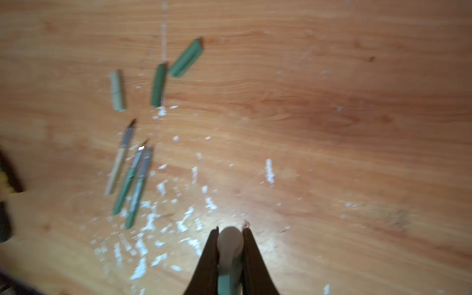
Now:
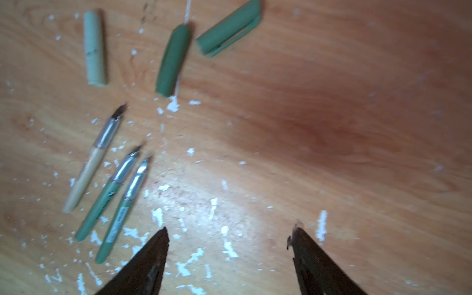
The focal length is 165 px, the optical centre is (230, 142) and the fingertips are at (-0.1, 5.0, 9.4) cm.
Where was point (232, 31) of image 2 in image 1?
[187, 60]
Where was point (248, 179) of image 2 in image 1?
[213, 148]
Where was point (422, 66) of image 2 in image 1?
[306, 46]
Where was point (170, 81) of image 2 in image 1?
[158, 98]
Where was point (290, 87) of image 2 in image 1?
[227, 82]
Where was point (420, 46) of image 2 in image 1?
[301, 35]
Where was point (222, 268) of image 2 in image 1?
[208, 219]
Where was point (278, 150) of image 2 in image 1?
[229, 123]
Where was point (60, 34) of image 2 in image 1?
[99, 88]
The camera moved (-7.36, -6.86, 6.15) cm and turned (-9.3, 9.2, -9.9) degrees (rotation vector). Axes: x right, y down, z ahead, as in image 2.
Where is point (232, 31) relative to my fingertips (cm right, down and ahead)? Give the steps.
Match in image 1: (187, 60)
Lens distortion: small
Corrected for the turn = (187, 60) rotated by (9.3, -9.2, 9.9) degrees = (171, 8)
Shift in x = 171 − 232 = -61 px
Pixels from centre = 171 − 230 = -59 px
Depth = (focal length × move right − pixels from centre × move ahead) ÷ shift = (165 × (-7.36) − (-59) × 6.15) ÷ (-61) = (-1214.4 − (-362.85)) ÷ (-61) = -851.55 ÷ (-61) = 14.0 cm
Right of the camera ≈ 0.2 cm
Down from the camera ≈ -8.9 cm
Offset = (right, down, depth) − fingertips = (0.2, -8.9, 14.0) − (-0.1, 5.0, 9.4) = (0.3, -13.9, 4.6) cm
Between the fingers? no
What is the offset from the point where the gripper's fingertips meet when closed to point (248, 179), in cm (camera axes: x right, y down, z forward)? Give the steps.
Match in image 1: (213, 148)
Lens distortion: small
Corrected for the turn = (213, 148) rotated by (9.3, -9.2, 9.9) degrees = (187, 115)
Shift in y = 115 − 179 = -64 px
Pixels from centre = 115 − 142 = -27 px
Depth = (focal length × move down − pixels from centre × move ahead) ÷ shift = (165 × (-6.86) − (-27) × 6.15) ÷ (-64) = (-1131.9 − (-166.05)) ÷ (-64) = -965.85 ÷ (-64) = 15.1 cm
Right of the camera ≈ 1.7 cm
Down from the camera ≈ 3.1 cm
Offset = (right, down, depth) − fingertips = (1.7, 3.1, 15.1) − (-0.1, 5.0, 9.4) = (1.8, -1.9, 5.7) cm
Between the fingers? no
